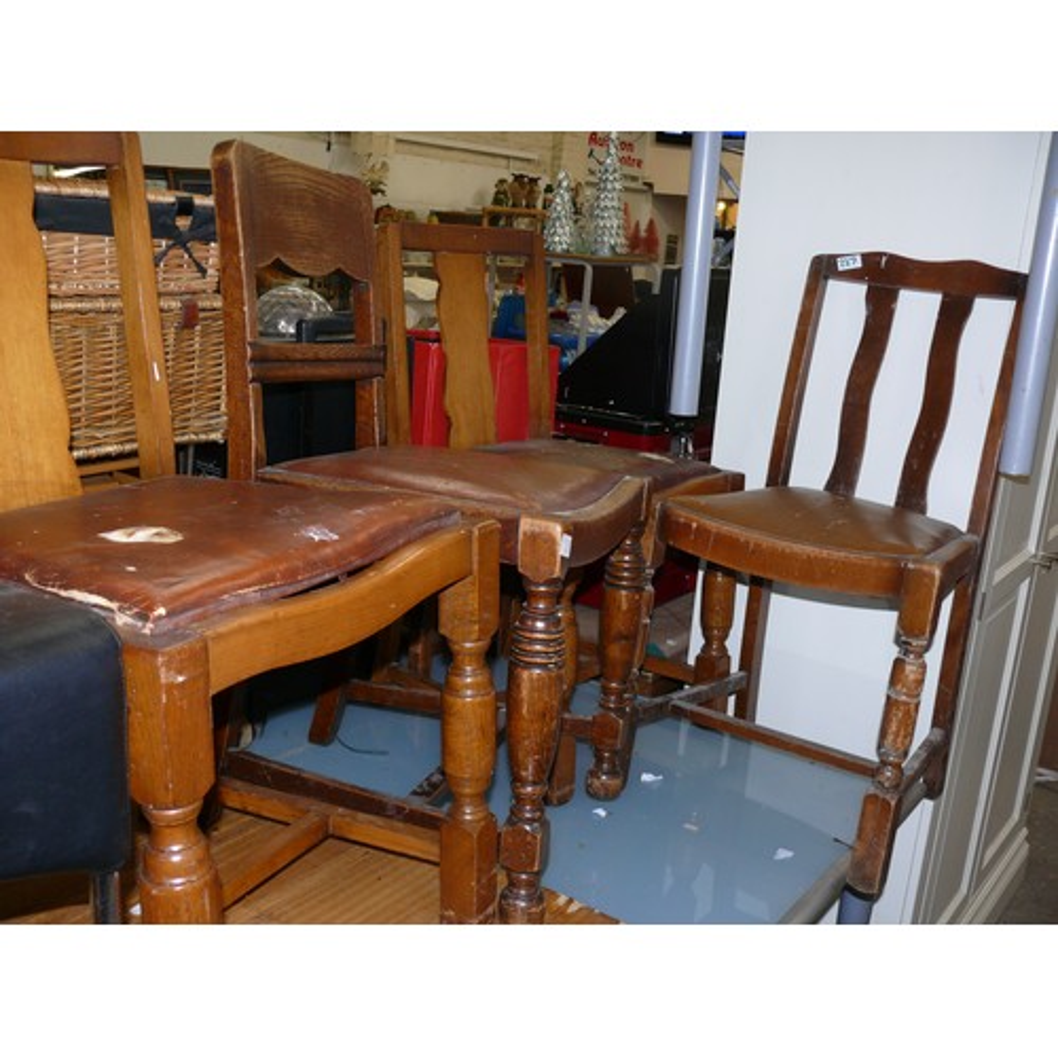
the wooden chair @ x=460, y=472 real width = 1.3 ft
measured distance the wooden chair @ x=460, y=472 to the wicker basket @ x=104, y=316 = 1.9 ft
